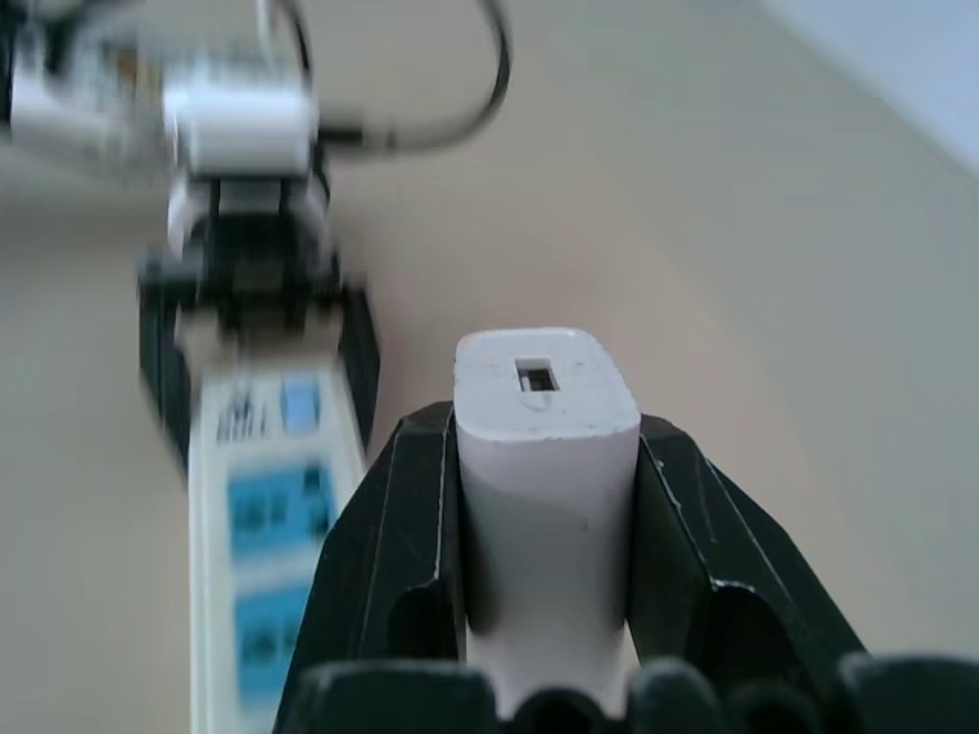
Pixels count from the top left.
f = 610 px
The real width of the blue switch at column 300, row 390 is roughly 0.013 m.
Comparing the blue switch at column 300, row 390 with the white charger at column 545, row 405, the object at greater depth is the blue switch.
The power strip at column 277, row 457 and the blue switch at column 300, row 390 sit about 0.027 m from each other.
